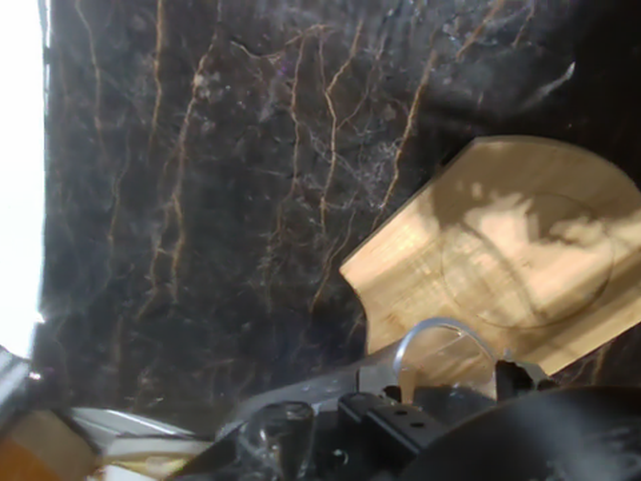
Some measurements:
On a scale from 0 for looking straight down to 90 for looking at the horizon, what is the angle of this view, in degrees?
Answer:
33
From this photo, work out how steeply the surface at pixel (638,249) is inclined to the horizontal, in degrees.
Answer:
2
